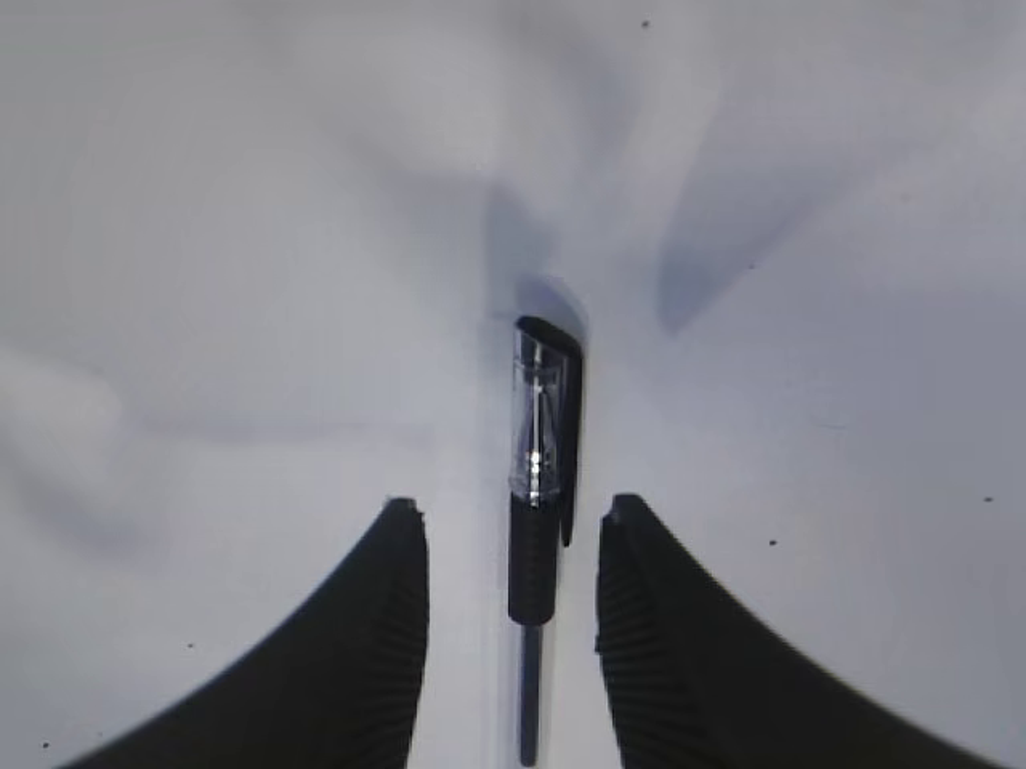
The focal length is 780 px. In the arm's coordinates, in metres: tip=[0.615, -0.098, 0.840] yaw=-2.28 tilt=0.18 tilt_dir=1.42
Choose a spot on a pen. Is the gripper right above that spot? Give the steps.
Pen: pixel (541, 465)
Where the gripper would land: (530, 404)
Error right in the picture ≈ 0.003 m
Error up in the picture ≈ -0.012 m
Picture right, in the arm's axes = (cos(yaw), sin(yaw)) = (cos(-2.28), sin(-2.28)) = (-0.651, -0.759)
Picture up, in the arm's axes = (-sin(yaw), cos(yaw)) = (0.759, -0.651)
Move = error right · picture right + error up · picture up = 0.003 · (-0.651, -0.759) + (-0.012) · (0.759, -0.651) = (-0.011, 0.006) m
Goal = tip + move = (0.615, -0.098) + (-0.011, 0.006) = (0.604, -0.092) m
Distance to move = √((-0.011)² + 0.006²) = 0.013 m
Lined up (within 0.02 m)? 0.013 < 0.02, so yes
